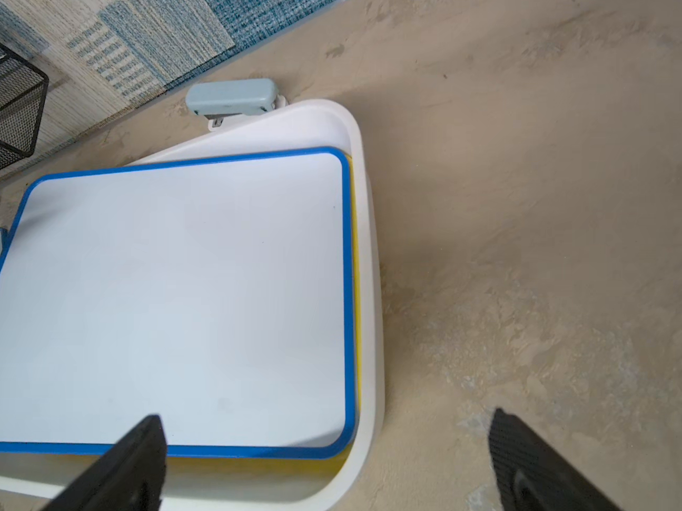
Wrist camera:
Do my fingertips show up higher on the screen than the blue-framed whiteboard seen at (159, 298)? no
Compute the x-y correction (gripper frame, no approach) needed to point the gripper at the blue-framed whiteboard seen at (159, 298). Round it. 0.12 m left and 0.06 m down
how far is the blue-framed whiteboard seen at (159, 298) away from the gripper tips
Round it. 0.19 m
